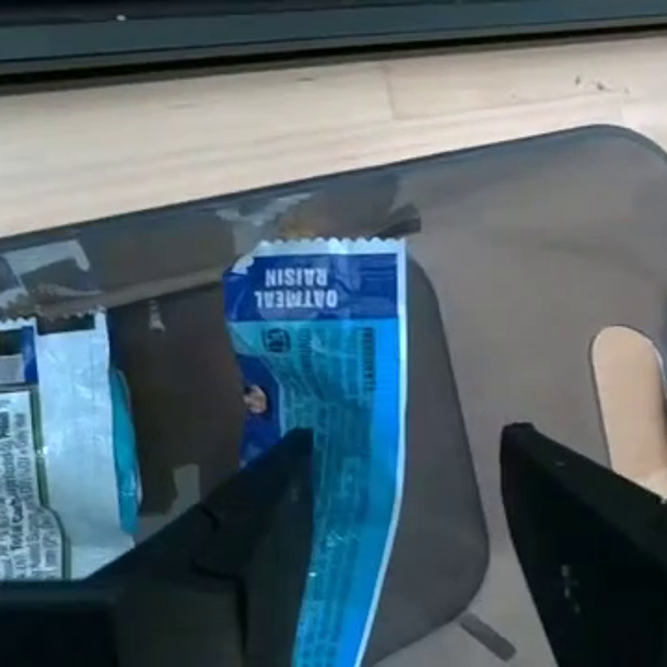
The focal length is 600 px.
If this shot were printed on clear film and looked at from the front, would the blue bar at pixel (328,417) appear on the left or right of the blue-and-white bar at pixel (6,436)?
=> right
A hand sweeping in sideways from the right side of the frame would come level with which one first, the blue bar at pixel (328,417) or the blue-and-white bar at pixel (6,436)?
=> the blue bar
